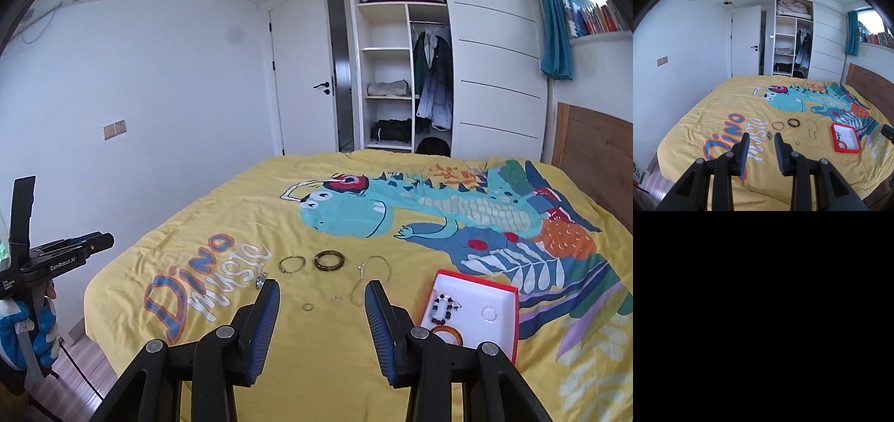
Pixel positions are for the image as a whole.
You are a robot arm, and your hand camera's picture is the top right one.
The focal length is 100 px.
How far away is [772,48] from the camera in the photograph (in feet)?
4.95

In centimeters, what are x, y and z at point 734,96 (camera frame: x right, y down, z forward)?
(-23.2, -10.8, 83.1)

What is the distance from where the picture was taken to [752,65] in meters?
1.95

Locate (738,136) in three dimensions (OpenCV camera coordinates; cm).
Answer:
(-11.7, 13.3, 47.6)

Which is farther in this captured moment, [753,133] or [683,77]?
[683,77]

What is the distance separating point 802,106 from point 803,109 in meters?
0.04

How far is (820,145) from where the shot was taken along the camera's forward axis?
44.0 cm

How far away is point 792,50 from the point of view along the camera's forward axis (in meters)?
1.55

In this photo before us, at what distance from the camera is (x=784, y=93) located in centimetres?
92.5

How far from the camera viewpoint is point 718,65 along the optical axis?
1.91m

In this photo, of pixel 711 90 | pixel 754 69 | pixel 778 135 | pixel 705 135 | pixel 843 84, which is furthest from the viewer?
pixel 754 69

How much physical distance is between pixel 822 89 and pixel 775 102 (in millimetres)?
708

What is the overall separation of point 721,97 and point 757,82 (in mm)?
526

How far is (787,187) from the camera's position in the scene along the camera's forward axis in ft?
0.90

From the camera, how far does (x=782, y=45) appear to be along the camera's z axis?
5.918 feet

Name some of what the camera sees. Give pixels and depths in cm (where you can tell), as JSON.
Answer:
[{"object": "fine pale chain necklace", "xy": [811, 129]}, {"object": "little dark-and-silver trinket", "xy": [769, 135], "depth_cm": 49.9}, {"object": "thin gold bangle", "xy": [777, 125]}, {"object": "thick dark tortoiseshell bangle", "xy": [793, 122]}]

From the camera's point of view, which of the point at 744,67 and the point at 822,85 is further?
the point at 744,67

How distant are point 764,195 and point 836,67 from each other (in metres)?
2.10
